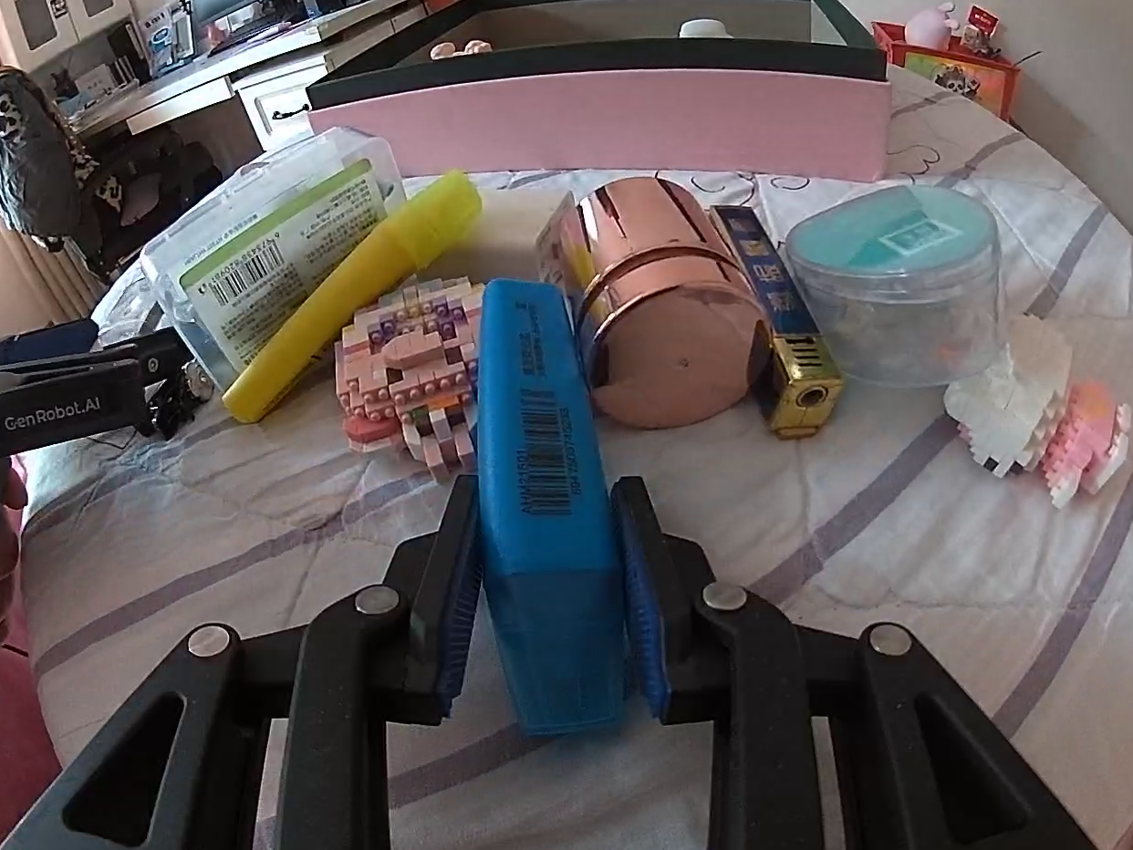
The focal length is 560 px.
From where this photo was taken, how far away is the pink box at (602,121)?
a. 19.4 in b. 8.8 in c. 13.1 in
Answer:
b
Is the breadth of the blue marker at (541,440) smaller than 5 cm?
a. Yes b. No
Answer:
a
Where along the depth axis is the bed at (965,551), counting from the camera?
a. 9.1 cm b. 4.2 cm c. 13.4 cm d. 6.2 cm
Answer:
a
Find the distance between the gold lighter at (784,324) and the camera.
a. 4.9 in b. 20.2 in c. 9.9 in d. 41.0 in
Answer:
a
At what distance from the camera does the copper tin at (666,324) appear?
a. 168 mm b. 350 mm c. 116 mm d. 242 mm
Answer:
c
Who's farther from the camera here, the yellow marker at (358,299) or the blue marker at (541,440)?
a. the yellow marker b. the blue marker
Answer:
a
